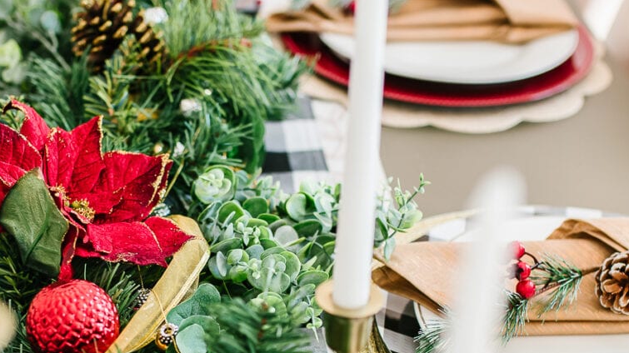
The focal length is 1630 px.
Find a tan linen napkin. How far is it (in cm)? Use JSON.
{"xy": [449, 12], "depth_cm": 170.8}
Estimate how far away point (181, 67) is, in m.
1.430
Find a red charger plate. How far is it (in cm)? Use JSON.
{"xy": [453, 91], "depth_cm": 160.0}
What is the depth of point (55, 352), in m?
1.158
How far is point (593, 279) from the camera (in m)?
1.314
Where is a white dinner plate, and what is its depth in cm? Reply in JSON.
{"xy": [467, 58], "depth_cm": 166.0}
